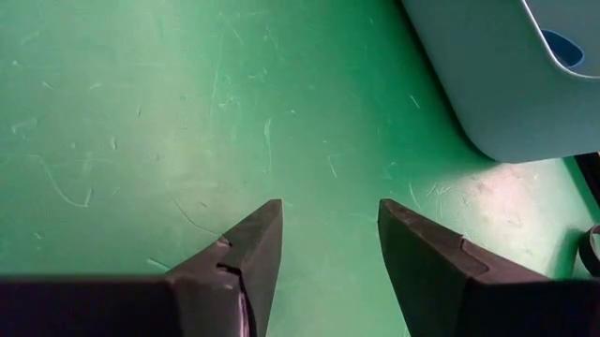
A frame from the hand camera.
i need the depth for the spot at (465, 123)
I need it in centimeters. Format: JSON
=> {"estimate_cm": 22.7}
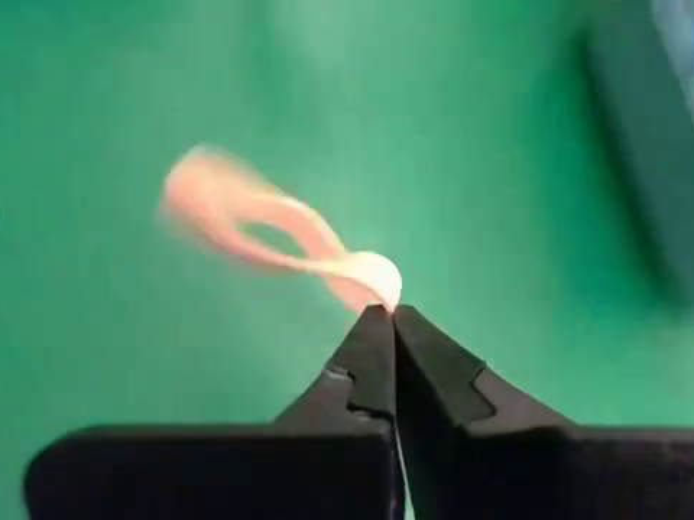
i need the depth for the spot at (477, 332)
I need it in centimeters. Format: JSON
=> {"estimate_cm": 28.7}
